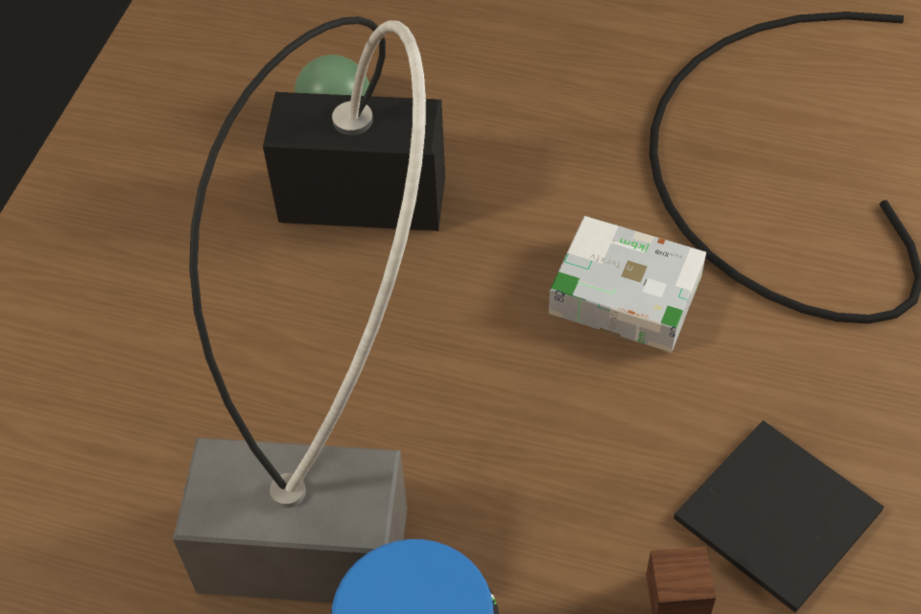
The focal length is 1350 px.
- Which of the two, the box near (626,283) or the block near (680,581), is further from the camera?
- The box
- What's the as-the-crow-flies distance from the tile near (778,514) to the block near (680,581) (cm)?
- 9.0 cm
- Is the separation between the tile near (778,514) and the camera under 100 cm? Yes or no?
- Yes
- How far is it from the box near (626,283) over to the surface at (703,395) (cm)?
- 8.9 cm
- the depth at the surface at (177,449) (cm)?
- 85.8 cm
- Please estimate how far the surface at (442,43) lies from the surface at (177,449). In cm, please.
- 40.2 cm
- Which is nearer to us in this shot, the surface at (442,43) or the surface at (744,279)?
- The surface at (744,279)
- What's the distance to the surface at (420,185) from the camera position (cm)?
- 91.7 cm
